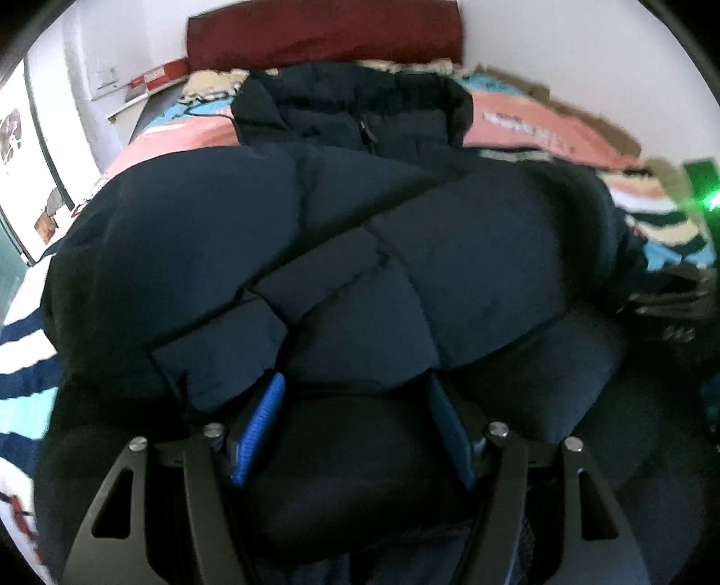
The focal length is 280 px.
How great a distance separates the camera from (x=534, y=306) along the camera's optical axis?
11.6 cm

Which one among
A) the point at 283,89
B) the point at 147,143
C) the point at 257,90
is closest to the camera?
the point at 257,90

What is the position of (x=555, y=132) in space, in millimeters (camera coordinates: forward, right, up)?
(511, 560, 478)

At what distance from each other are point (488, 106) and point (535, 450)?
2.941ft

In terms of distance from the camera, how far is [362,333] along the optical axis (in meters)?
0.104

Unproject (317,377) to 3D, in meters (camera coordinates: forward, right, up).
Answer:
(0.103, -0.015, -0.028)

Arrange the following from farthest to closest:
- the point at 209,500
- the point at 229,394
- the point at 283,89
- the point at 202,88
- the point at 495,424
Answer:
the point at 202,88
the point at 283,89
the point at 229,394
the point at 495,424
the point at 209,500

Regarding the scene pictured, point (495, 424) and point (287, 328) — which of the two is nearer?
point (495, 424)

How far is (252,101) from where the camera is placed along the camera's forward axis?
22.7cm

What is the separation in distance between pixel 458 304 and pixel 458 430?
0.055 meters

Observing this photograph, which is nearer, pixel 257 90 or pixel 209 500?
pixel 209 500

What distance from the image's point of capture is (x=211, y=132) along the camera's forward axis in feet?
1.436

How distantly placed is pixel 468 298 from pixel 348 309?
0.052 m

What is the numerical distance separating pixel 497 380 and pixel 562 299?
0.062 meters

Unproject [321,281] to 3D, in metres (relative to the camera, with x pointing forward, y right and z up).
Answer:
(0.108, -0.014, 0.008)

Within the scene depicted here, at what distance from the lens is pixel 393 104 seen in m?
0.327

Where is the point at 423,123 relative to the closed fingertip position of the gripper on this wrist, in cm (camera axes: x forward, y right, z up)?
(12.6, 7.6, 23.7)

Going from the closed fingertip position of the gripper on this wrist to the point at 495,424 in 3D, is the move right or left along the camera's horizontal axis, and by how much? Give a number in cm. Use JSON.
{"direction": "right", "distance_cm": 4.3}

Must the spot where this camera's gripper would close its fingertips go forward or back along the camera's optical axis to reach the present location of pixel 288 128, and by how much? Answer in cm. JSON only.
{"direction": "forward", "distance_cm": 9.9}

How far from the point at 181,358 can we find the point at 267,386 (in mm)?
37

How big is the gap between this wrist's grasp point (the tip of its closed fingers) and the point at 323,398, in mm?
30

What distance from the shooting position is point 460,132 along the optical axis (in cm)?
27.3

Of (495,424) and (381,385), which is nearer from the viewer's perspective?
(495,424)

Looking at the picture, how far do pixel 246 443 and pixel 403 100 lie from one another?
1.438 feet

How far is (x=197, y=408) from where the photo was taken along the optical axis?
3.52 inches

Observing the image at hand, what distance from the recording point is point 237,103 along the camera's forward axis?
0.767 ft

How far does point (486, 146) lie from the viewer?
372 millimetres
